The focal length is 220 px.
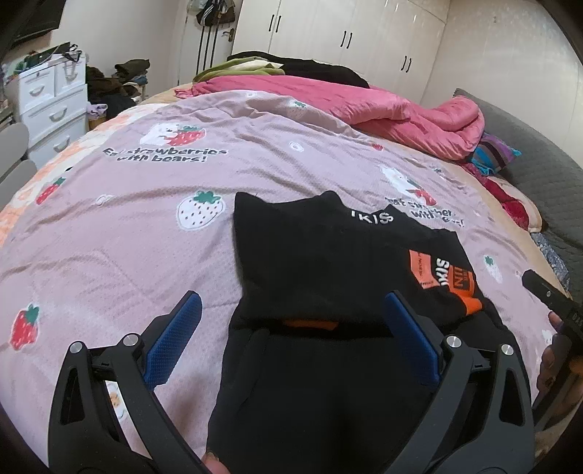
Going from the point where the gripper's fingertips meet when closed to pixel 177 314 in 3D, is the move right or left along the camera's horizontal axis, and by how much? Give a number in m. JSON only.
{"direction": "left", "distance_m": 0.051}

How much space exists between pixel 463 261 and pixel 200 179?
0.451 m

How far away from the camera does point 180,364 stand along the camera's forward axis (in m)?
0.136

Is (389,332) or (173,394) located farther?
(389,332)

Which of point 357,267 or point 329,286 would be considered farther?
point 357,267

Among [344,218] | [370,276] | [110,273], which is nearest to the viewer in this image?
[110,273]

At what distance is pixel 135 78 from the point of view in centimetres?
124.6

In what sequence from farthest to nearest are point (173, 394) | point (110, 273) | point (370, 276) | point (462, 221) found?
point (462, 221), point (370, 276), point (110, 273), point (173, 394)

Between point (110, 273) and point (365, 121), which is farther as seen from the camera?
point (365, 121)

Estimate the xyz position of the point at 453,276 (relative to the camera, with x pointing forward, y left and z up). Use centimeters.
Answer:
(26.9, -24.3, -6.7)

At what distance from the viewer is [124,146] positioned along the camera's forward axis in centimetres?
34.8

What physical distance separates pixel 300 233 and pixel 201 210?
0.421 ft

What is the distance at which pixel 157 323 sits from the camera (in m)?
0.077

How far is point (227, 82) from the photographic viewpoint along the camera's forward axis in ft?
2.375

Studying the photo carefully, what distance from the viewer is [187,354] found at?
0.144 meters

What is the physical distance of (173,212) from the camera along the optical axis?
10.03 inches

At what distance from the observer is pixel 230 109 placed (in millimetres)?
526

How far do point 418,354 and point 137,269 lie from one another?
239mm

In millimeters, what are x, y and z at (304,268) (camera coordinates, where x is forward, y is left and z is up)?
(223, -13, -36)

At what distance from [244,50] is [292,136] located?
7.332ft

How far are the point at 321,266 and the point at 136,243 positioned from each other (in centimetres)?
20.7

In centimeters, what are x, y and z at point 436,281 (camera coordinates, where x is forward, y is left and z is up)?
(25.2, -19.6, -6.6)

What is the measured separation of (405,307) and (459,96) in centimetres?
193.2

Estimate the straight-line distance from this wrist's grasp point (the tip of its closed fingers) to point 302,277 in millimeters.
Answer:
81

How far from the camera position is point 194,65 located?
2.226 m

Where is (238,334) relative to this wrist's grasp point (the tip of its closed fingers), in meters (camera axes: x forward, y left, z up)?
(0.035, 0.042, -0.049)

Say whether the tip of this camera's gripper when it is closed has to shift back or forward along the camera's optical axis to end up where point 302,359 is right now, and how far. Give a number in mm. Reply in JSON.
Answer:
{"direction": "forward", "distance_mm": 29}
